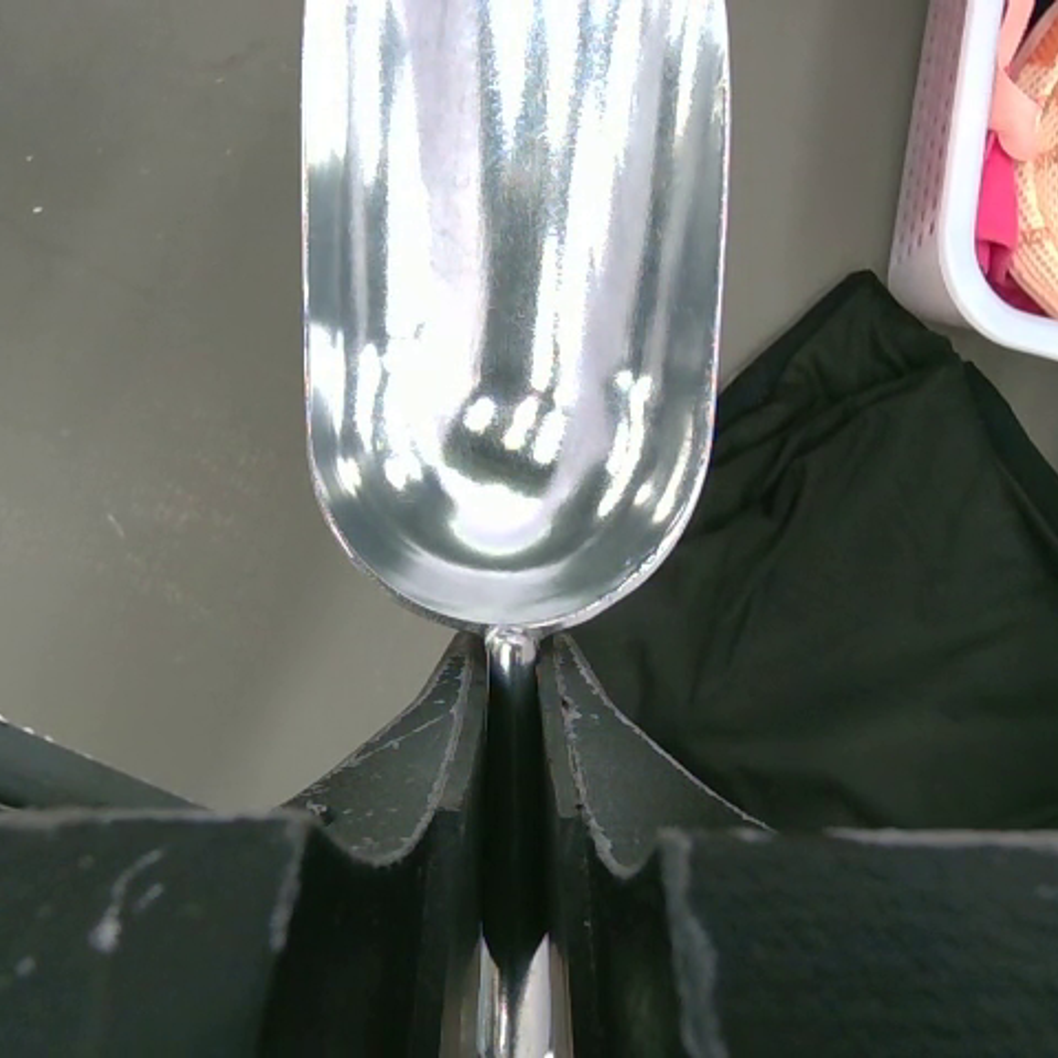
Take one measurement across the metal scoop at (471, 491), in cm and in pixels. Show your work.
Physical span ≈ 5.5 cm
Edge pixels: (318, 491), (697, 491)
Span in the image = 697 - 318 = 379 px
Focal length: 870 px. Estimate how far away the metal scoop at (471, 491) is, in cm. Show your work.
Depth = focal length · physical span / span in the image = 870 · 5.5 / 379 = 12.6 cm
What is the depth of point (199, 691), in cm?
36.6
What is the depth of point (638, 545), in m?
0.13
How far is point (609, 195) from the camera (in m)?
0.12
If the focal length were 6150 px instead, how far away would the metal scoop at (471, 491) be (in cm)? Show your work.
Depth = focal length · physical span / span in the image = 6150 · 5.5 / 379 = 89.2 cm
